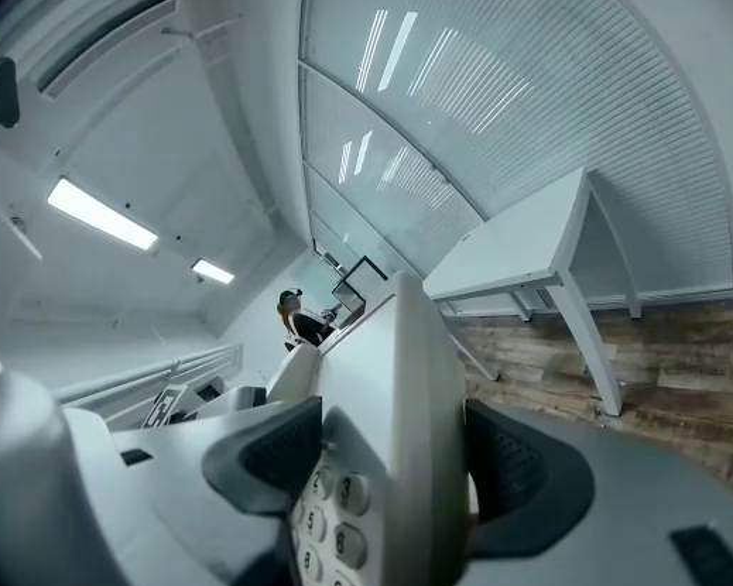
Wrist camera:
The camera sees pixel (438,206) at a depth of one hundred twenty-five centimetres.
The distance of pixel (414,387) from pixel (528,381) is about one hundred twenty-six centimetres.
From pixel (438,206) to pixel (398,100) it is sixty-six centimetres.
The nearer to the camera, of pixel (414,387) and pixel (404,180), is pixel (414,387).
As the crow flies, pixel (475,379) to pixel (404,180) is one hundred forty-three centimetres.
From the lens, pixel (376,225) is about two hundred four centimetres away.
